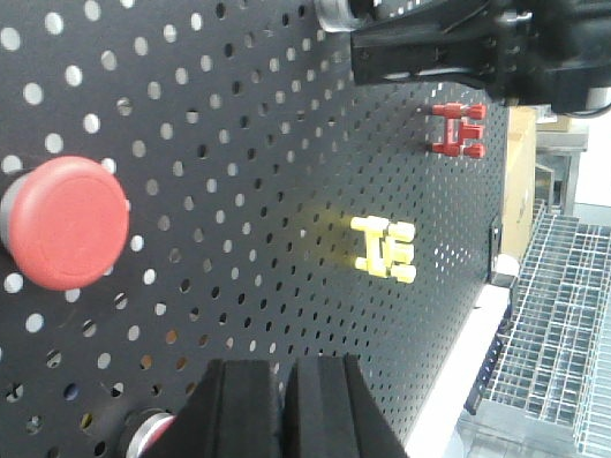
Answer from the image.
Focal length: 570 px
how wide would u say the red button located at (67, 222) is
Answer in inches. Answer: My estimate is 1.7 in.
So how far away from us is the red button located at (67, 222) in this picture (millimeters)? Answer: Its depth is about 180 mm.
